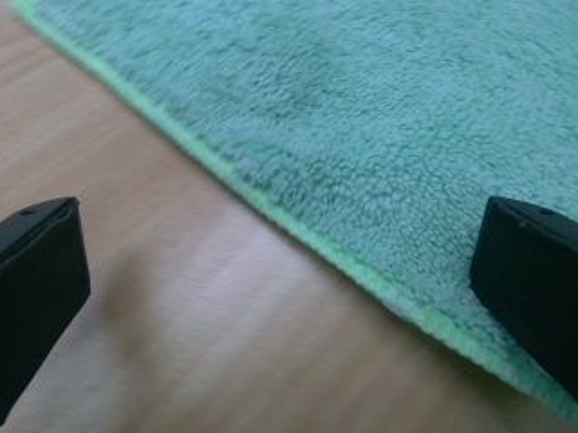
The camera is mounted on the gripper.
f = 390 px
**Tell me the distance from the viewpoint to the point at (167, 332). (Unit: centimeters)**
10

**What's the depth of the point at (0, 316) in this frame? (Unit: centimeters)**
6

**Now determine: the point at (105, 219) or the point at (62, 49), which is farther from the camera?**
point at (62, 49)

**How much distance lies between the point at (167, 332) and the point at (62, 49), point to point? (Unit: centimeters)**
10

**What distance separates the point at (338, 179) from the camera? (Unit: centimeters)**
10

**Depth estimate for the point at (232, 354), please. (Unit: centimeters)**
9

**Is it more than 20 cm from the camera to the point at (241, 356)?**
Nope

